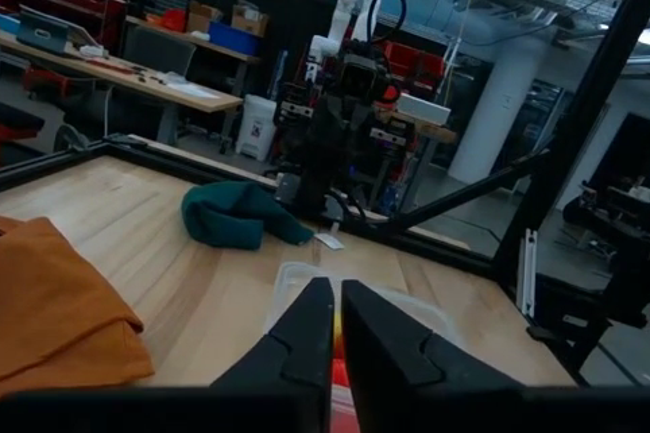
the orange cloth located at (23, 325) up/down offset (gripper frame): Down 11.5 cm
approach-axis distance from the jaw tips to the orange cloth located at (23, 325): 16.8 cm
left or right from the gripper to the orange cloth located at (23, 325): Left
